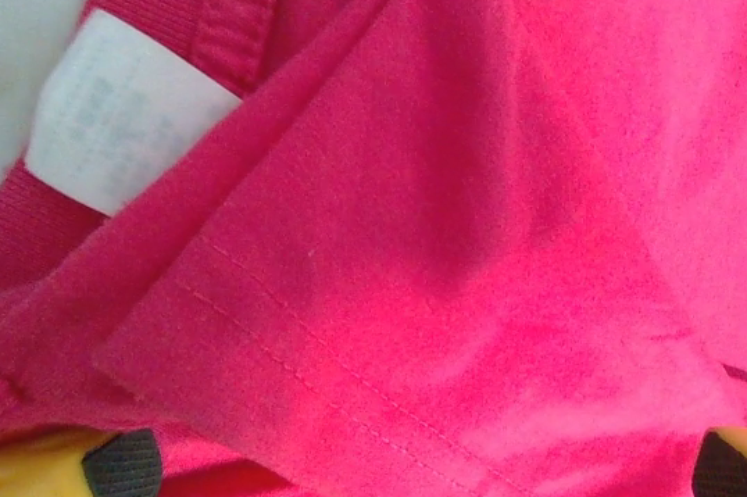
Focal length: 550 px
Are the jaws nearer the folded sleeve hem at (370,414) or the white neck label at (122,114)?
the folded sleeve hem
